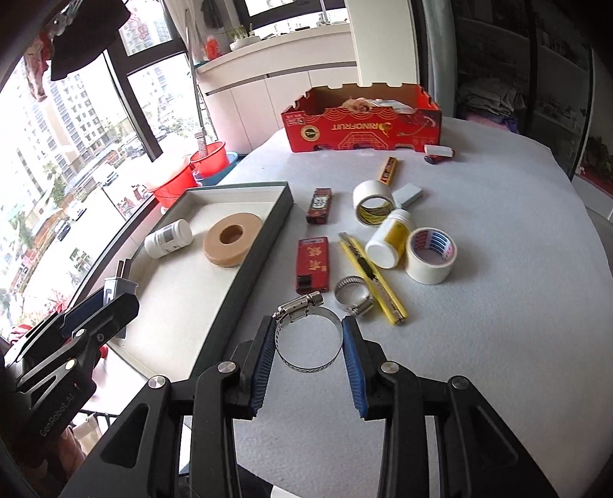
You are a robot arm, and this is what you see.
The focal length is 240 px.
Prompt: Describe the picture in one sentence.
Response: A black robot gripper holds a metal hose clamp above a pale grey table with tape rolls, small boxes, a bottle and an open-topped white box with dark sides, near a window overlooking buildings.

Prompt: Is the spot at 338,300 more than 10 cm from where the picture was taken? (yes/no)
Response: yes

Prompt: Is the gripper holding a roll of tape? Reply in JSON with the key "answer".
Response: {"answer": "no"}

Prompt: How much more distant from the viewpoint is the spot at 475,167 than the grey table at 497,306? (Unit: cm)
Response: 13.6

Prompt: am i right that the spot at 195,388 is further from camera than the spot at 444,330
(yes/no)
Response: no

